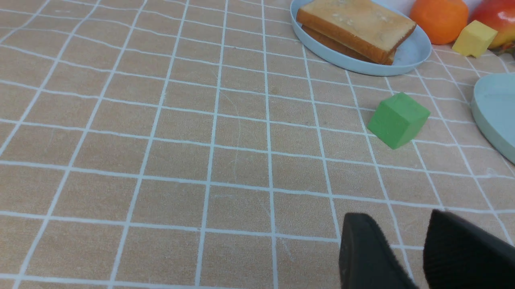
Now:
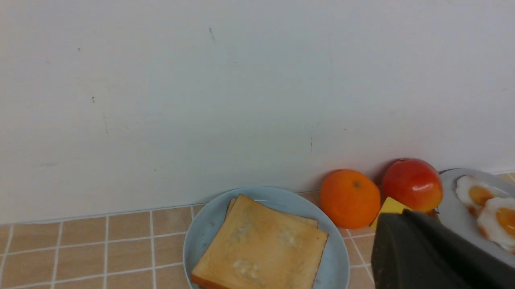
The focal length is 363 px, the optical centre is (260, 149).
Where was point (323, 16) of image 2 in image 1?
out of view
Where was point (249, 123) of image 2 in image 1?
out of view
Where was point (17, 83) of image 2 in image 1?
out of view
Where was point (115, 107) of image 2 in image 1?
out of view
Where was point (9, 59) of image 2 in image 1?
out of view
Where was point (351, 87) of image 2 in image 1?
out of view
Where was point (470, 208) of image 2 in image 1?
out of view
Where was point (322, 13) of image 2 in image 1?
out of view
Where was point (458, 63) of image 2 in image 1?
out of view
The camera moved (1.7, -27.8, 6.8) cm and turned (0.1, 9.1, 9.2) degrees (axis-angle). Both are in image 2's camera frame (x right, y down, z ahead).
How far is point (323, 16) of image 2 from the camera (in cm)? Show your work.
Match in image 1: out of view, so can't triangulate
Depth ≈ 31.7 cm
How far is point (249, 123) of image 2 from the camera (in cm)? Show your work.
Match in image 1: out of view, so can't triangulate
Depth ≈ 37.9 cm
